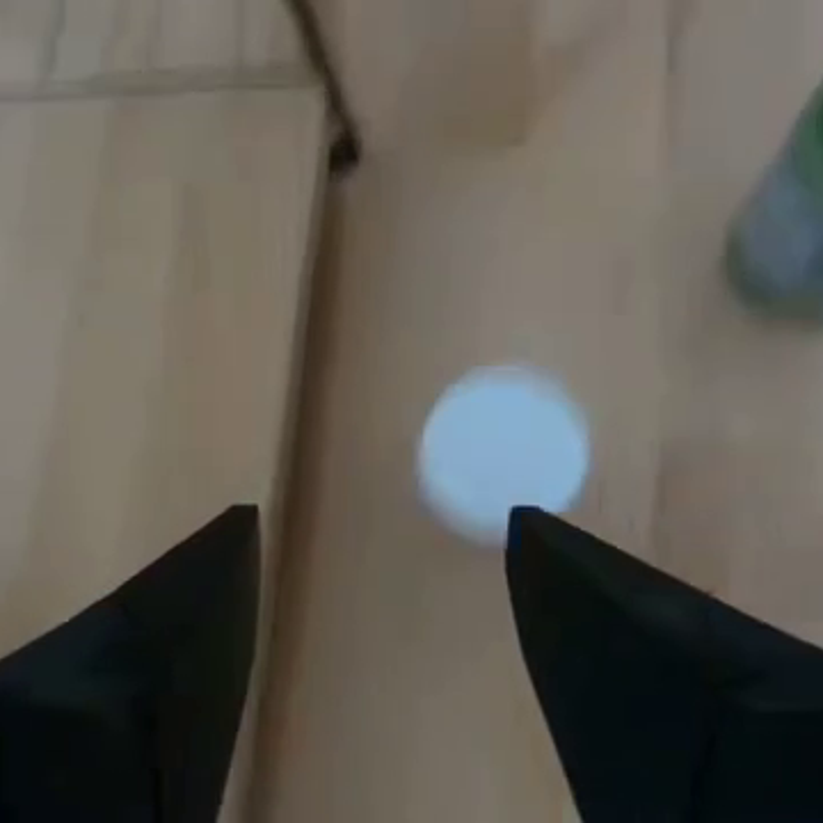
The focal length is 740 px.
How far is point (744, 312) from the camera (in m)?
0.239
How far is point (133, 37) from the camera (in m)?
0.325
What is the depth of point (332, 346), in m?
0.271
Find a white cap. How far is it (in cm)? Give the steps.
Location: (504, 437)
Edge pixels: (427, 506), (572, 402)
Apparent size = sqrt((572 - 427)^2 + (506 - 402)^2) = 178 px
Physical size: about 4.1 cm
Depth = focal length * physical size / apparent size = 740 * 4.1 / 178 = 17.0 cm
